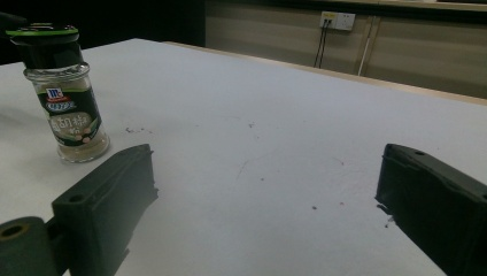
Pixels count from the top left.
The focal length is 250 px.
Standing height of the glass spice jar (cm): 10.5
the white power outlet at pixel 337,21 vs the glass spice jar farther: white power outlet
